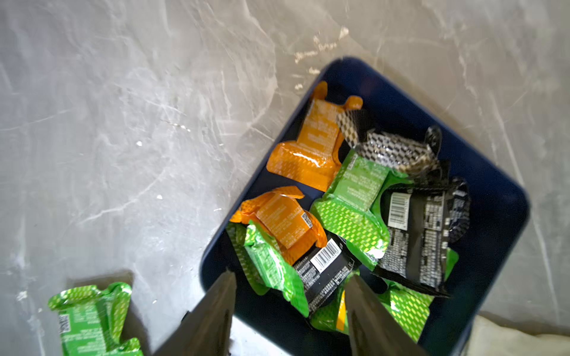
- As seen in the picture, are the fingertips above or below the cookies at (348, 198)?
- Below.
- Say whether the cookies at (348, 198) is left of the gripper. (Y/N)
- N.
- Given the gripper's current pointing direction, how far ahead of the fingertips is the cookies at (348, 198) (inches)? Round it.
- 3 in.
